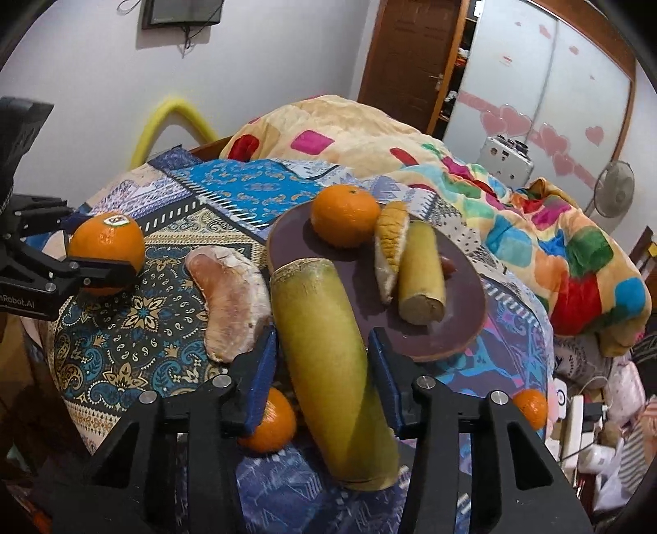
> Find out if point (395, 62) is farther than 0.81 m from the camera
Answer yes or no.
yes
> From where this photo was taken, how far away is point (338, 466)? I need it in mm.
approx. 85 mm
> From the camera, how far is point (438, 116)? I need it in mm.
approx. 1515 mm
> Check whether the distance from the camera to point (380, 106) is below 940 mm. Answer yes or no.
no
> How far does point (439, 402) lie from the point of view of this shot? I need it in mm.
approx. 63 mm
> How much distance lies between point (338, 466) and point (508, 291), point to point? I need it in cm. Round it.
approx. 25 cm
